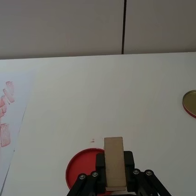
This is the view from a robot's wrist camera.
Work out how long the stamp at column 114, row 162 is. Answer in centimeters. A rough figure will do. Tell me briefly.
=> close to 5 cm
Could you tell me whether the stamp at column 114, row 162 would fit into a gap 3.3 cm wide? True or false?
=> true
